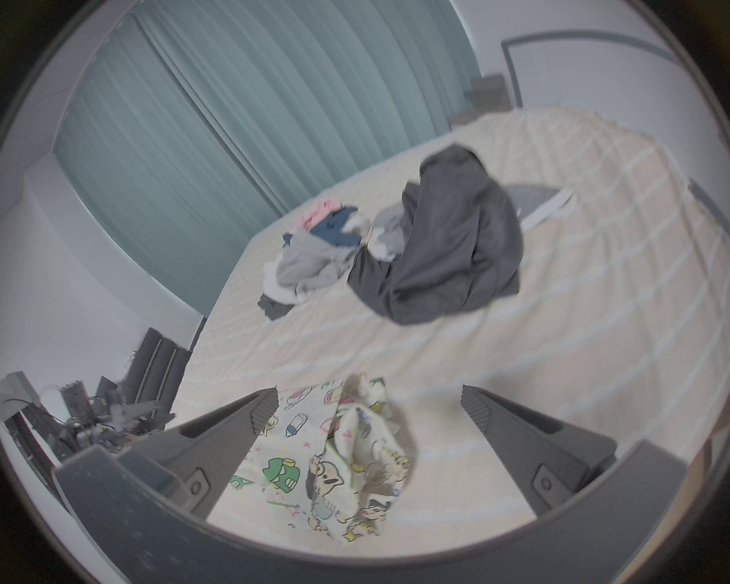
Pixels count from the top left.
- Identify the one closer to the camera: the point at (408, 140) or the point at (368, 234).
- Of the two, the point at (408, 140) and the point at (368, 234), the one nearest the camera is the point at (368, 234).
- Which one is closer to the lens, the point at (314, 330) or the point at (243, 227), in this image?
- Of the point at (314, 330) and the point at (243, 227), the one in front from the camera's view is the point at (314, 330).
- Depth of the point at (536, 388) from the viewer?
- The camera's distance to the point at (536, 388) comes out to 16.5 cm.
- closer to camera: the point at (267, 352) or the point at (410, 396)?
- Of the point at (267, 352) and the point at (410, 396), nearest the camera position is the point at (410, 396).
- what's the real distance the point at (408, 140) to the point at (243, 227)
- Taking depth into account, the point at (408, 140) and the point at (243, 227) are 140.5 cm apart.
